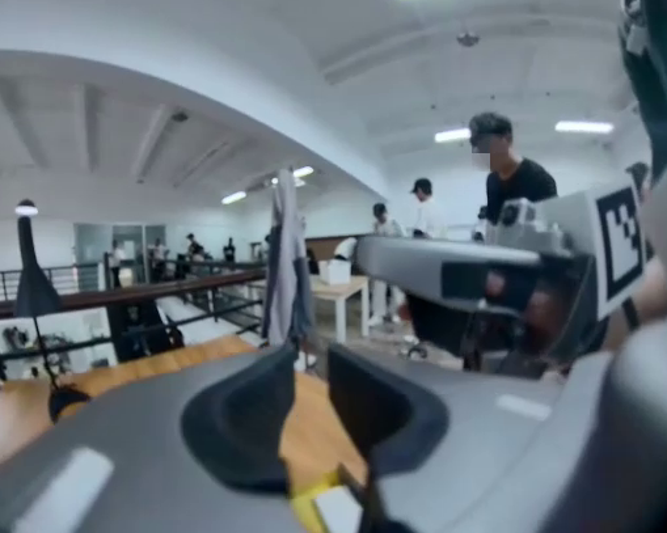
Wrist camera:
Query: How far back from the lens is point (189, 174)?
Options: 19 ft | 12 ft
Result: 12 ft
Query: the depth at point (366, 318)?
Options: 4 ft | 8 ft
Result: 8 ft
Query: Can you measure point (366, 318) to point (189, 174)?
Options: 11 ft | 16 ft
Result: 16 ft
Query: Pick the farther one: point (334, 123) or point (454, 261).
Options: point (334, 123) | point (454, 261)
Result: point (334, 123)
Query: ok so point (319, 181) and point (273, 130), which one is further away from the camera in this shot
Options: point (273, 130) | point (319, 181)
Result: point (319, 181)
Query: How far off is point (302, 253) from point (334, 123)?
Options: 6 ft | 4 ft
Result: 6 ft
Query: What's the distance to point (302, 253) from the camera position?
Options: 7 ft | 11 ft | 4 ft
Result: 4 ft
